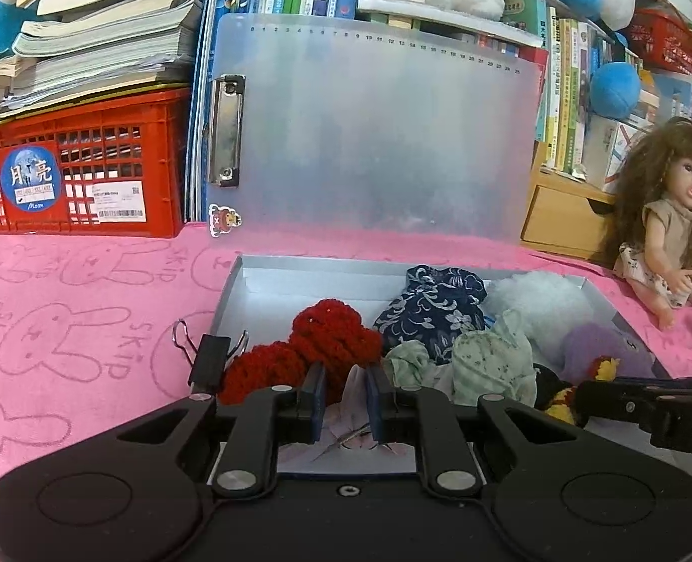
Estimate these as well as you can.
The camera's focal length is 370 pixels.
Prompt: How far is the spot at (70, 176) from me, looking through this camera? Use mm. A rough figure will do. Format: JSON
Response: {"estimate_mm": 294}

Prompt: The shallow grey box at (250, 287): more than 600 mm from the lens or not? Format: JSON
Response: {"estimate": false}

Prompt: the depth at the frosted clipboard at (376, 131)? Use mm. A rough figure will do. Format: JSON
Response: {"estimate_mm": 327}

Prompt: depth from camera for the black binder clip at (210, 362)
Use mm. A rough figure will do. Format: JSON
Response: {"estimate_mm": 166}

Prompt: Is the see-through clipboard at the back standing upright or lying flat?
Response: Standing upright

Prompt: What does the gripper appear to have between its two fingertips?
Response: A pale pinkish piece of fabric

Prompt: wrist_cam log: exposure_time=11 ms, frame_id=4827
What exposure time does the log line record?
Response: The log line records an exposure time of 11 ms.

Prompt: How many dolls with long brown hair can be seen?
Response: There is one doll with long brown hair.

